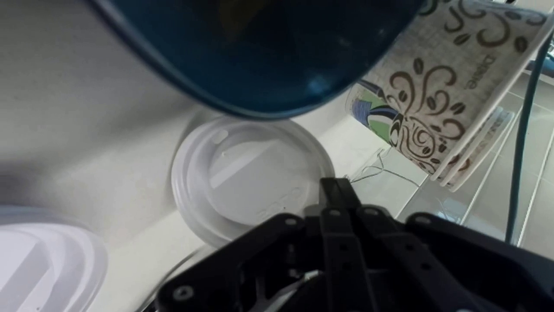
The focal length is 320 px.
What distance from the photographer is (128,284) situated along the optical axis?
0.721ft

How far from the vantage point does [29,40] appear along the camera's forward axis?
9.6 centimetres

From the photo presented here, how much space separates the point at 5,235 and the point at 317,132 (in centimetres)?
24.9

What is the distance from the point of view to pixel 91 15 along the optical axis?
4.13 inches

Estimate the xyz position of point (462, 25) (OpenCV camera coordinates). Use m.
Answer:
(0.092, -0.067, 0.159)

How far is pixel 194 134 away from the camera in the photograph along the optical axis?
174mm

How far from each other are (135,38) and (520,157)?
1.411ft

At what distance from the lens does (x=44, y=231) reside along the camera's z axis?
12.4 cm

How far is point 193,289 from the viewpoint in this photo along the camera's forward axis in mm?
86

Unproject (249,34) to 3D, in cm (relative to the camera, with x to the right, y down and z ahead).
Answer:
(-1.2, -5.1, 13.0)

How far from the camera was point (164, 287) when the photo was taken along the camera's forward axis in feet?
0.29

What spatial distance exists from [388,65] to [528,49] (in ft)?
0.21

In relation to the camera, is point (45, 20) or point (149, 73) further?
point (149, 73)

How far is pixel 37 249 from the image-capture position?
13.0 centimetres

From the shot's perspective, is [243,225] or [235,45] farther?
[243,225]

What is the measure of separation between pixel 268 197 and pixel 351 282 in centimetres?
10.4

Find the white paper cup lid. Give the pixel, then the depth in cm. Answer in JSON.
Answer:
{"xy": [256, 186], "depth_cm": 18.4}
